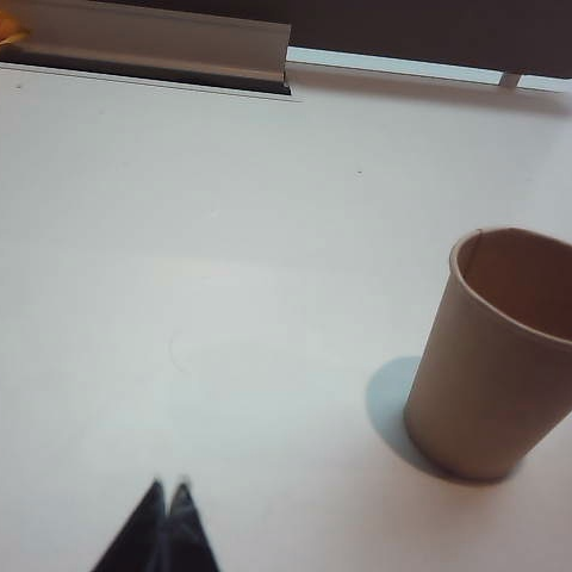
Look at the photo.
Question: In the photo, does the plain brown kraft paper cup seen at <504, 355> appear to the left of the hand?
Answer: no

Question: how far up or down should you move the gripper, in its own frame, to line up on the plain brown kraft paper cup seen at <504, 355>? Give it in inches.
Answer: down: 1.4 in

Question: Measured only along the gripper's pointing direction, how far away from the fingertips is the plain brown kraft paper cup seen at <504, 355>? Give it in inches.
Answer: 3.7 in

